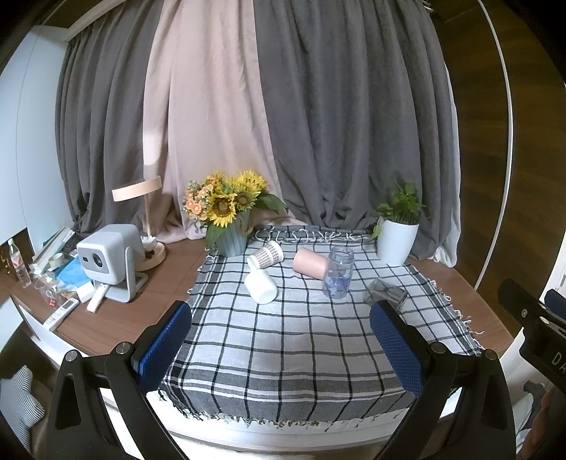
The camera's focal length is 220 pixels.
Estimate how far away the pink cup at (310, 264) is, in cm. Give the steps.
Real size: about 6.6 cm
Endpoints: (306, 275), (315, 253)
Size in pixels = sqrt((315 - 306)^2 + (275 - 253)^2) = 24 px
Depth = focal length * real size / size in pixels = 220 * 6.6 / 24 = 60.5 cm
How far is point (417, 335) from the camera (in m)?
0.074
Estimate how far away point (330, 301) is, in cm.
51.8
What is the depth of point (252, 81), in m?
0.618
